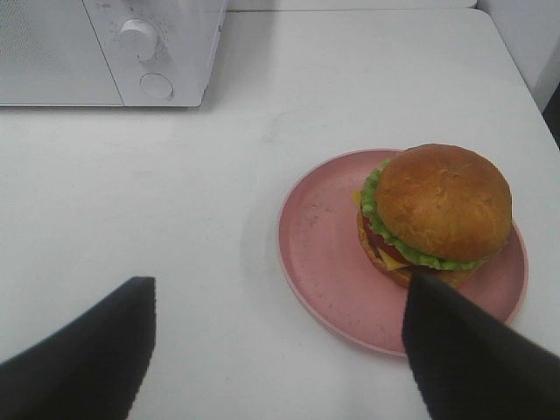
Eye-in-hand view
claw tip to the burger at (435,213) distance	22.1cm.
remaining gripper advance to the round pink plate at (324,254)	24.4cm.
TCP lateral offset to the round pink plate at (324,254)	4.5cm right.
